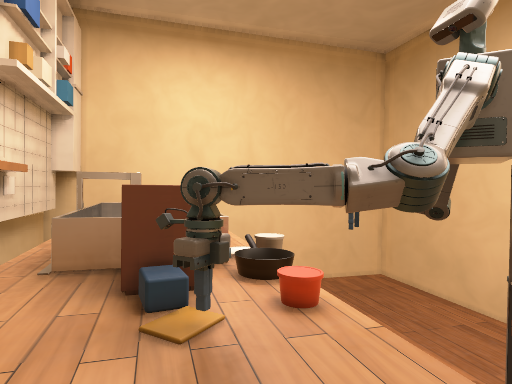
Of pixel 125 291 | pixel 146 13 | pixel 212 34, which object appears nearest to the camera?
pixel 125 291

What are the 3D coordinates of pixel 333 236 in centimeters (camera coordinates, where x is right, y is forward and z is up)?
(101.2, 444.3, -58.1)

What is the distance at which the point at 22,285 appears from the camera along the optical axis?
86.3 cm

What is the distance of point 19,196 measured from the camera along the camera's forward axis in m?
2.461

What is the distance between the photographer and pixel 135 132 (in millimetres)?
3720

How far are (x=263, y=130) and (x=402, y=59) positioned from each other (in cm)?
199.3

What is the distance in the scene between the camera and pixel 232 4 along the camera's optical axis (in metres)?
3.418

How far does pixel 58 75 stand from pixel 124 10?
1.054 m

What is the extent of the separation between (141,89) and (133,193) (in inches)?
129.42

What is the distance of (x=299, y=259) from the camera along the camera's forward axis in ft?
14.145

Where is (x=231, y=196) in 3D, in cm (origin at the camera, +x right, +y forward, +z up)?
(-4.2, 57.8, -0.8)

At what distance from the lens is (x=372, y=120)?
4575mm

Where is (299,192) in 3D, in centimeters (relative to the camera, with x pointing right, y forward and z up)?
(7.2, 56.5, -0.1)

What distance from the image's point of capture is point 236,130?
404.3 cm

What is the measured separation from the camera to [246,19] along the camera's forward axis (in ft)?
12.211

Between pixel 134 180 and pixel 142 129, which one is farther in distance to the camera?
pixel 142 129

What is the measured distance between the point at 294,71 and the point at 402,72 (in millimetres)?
1370

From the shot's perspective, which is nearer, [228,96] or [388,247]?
[228,96]

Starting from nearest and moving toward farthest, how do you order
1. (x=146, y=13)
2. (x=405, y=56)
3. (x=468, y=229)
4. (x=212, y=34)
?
(x=468, y=229), (x=146, y=13), (x=212, y=34), (x=405, y=56)

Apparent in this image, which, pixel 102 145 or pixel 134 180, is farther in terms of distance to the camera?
pixel 102 145

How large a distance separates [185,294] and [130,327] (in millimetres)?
128

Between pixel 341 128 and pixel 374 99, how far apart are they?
0.646m

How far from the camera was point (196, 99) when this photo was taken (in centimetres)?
390.1
